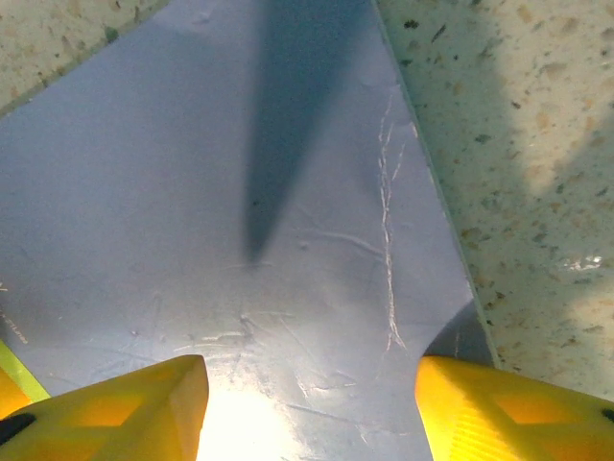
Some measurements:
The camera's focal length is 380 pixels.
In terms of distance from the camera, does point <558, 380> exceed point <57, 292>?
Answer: no
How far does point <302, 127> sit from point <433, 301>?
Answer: 4.7 cm
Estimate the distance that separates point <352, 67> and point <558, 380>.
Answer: 8.3 cm
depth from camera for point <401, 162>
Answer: 7.4 cm
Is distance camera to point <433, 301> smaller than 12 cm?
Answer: yes
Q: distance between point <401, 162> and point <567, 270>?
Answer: 4.0 cm
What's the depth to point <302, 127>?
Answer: 7.5 cm
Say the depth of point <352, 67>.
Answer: 6.9 cm
